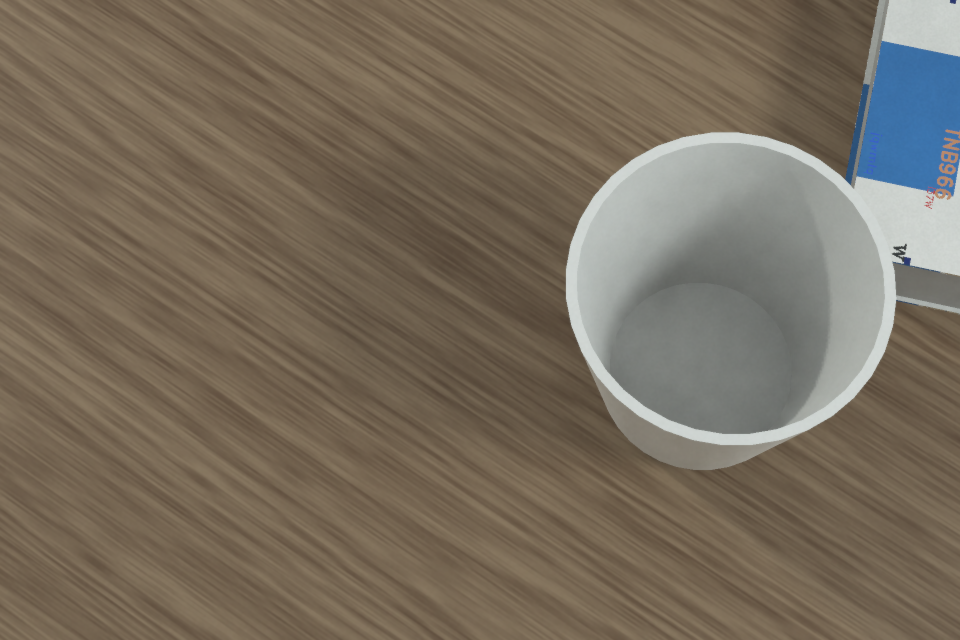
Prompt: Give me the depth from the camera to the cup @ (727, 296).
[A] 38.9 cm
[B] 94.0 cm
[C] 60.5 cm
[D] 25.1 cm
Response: C

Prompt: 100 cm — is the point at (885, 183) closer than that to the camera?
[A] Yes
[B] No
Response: A

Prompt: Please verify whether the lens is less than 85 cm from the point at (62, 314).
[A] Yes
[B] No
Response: A

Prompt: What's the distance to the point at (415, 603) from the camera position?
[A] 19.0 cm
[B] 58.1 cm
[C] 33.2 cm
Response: B

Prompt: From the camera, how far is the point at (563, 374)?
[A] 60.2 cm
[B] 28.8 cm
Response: A

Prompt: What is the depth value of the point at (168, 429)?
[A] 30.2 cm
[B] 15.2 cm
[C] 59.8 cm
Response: C

